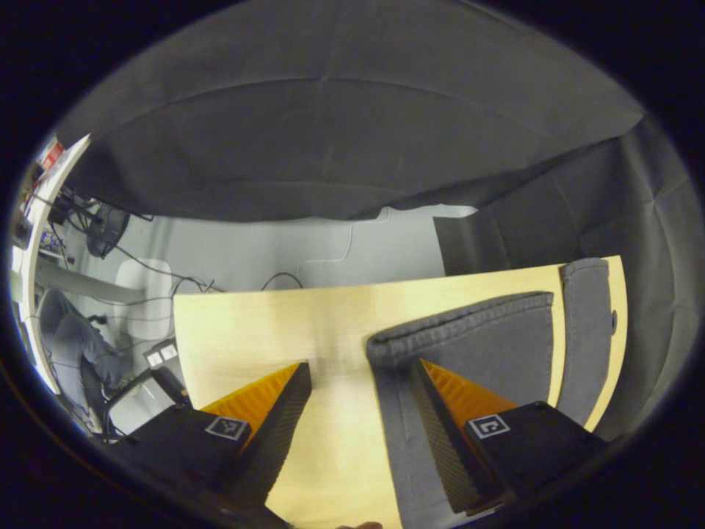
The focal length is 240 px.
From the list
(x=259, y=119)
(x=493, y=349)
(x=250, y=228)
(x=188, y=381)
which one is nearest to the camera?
(x=188, y=381)

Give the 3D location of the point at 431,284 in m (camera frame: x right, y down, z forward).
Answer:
(0.075, 0.022, 0.215)

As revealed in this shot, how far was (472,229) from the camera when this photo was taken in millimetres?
1288

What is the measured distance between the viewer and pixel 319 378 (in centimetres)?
17.7

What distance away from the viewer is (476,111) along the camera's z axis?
441mm

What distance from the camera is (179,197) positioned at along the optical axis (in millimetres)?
734

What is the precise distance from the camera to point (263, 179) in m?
0.720

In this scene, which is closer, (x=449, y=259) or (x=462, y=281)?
(x=462, y=281)

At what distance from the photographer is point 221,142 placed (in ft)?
1.659

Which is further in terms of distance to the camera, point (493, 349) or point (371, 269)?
point (371, 269)

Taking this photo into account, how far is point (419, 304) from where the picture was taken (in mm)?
207

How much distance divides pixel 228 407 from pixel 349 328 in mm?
125

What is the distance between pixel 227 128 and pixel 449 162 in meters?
0.698

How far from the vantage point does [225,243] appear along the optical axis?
102.6 cm

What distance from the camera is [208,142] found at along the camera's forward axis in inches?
19.43

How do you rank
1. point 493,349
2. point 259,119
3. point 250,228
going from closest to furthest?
1. point 493,349
2. point 259,119
3. point 250,228

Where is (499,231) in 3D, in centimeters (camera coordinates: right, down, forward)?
(80.6, -20.8, 109.9)

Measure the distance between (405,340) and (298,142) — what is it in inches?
24.78

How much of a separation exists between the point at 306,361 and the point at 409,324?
3.79 inches

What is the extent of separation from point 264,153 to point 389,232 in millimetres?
795

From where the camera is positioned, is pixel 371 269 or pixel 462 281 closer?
pixel 462 281

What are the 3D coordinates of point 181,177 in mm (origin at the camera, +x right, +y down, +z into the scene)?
(-608, -352, 618)

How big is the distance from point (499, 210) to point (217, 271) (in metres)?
1.498
